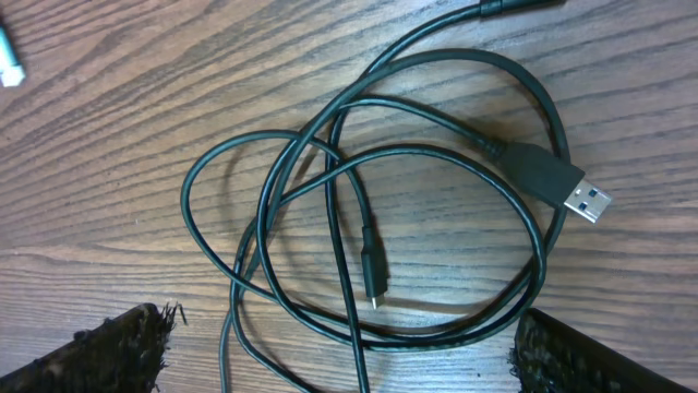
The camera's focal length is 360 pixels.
Prompt: Should the hand be moved left or right to match up with the small plug located at column 374, row 261?
A) left
B) right
Response: B

Prompt: Estimate how much forward motion is left before the fingertips draw level with the small plug located at column 374, row 261.
A) 0.073 m
B) 0.139 m
Response: A

